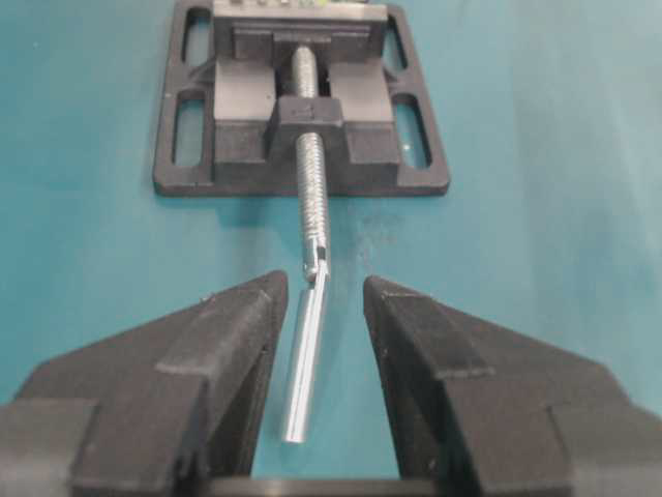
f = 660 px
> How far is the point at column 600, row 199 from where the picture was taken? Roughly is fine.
39 cm.
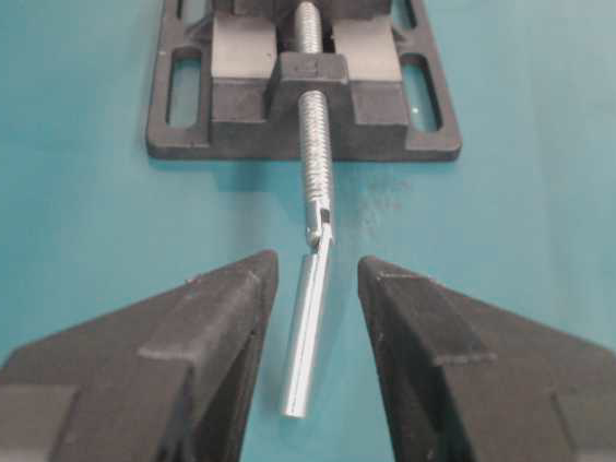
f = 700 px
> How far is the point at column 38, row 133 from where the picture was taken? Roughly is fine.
36 cm.
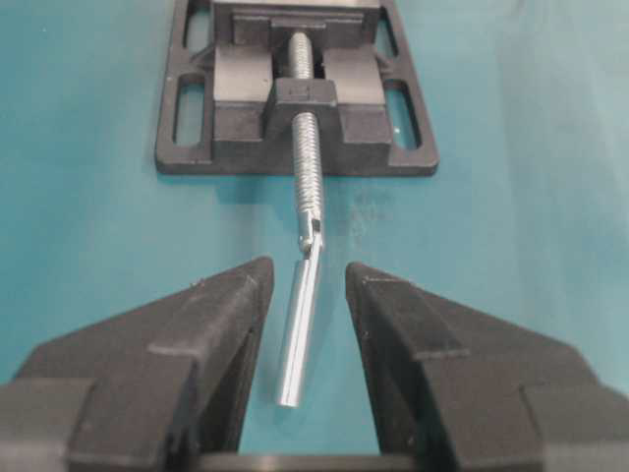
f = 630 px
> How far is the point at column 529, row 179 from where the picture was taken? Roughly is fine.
38 cm.
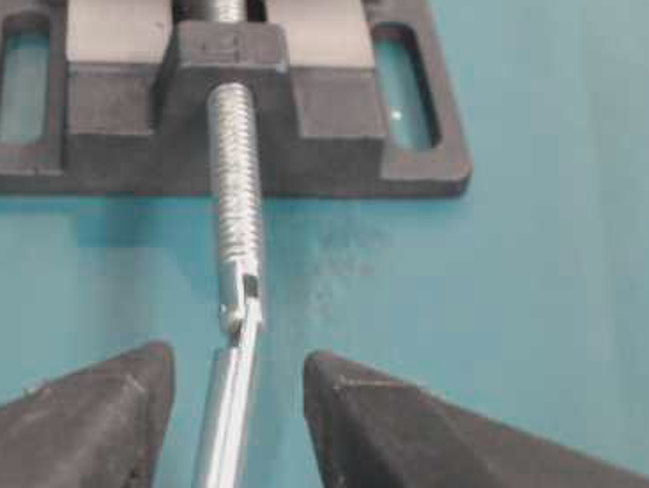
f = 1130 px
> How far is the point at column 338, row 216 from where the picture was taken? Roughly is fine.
37 cm.
